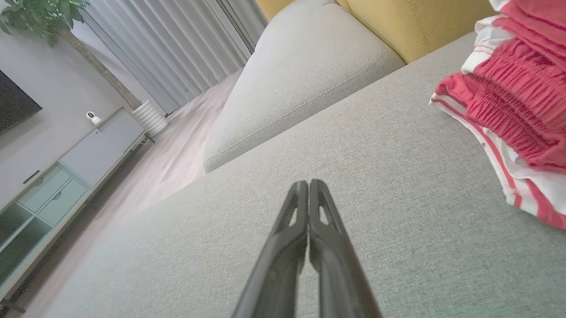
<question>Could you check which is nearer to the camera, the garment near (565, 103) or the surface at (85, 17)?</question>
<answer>The garment near (565, 103), I think.</answer>
